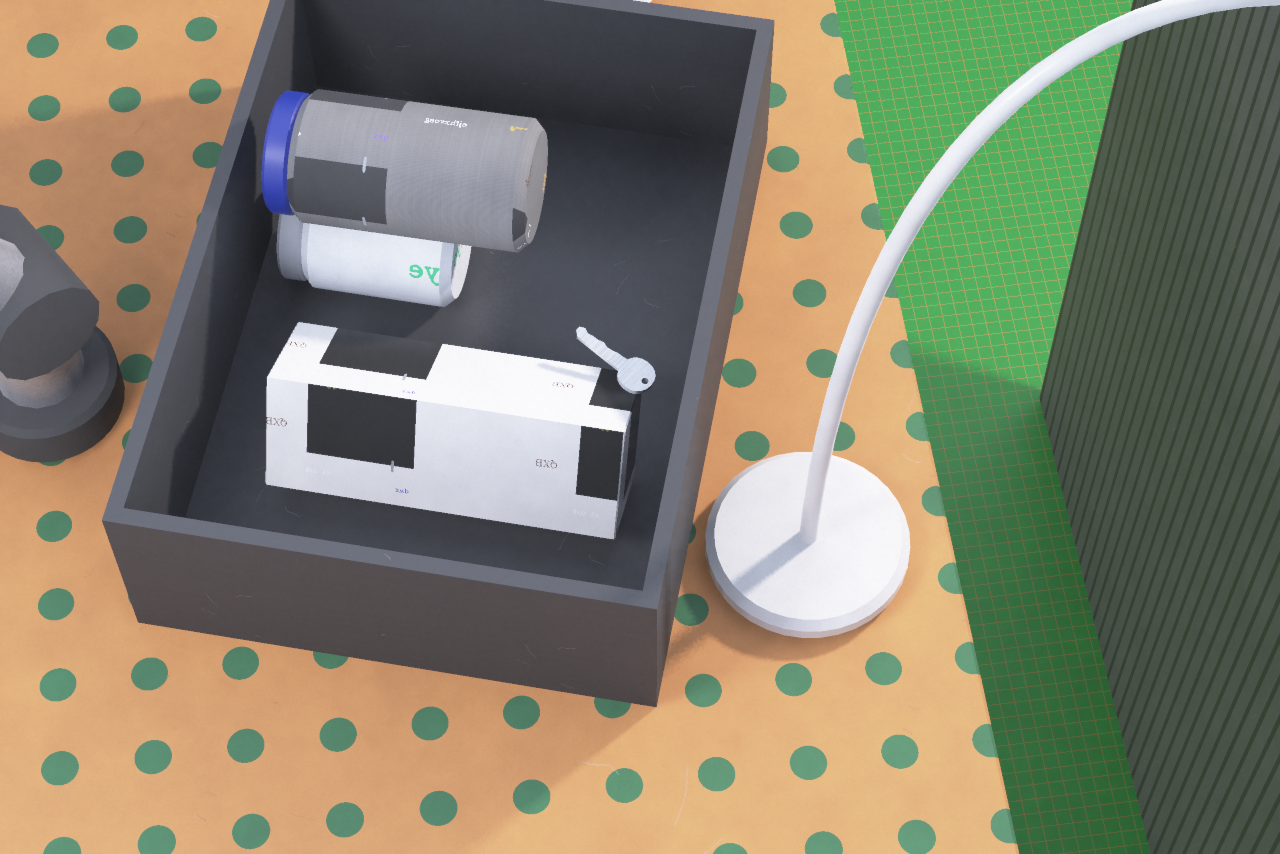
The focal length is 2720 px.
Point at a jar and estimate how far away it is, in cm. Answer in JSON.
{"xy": [405, 168], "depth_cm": 152.8}
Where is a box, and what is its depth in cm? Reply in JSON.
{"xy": [451, 430], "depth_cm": 151.6}
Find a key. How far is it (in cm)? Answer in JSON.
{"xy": [624, 367], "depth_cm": 153.8}
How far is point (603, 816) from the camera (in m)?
1.486
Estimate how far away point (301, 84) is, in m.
1.700
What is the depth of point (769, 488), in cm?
157.1
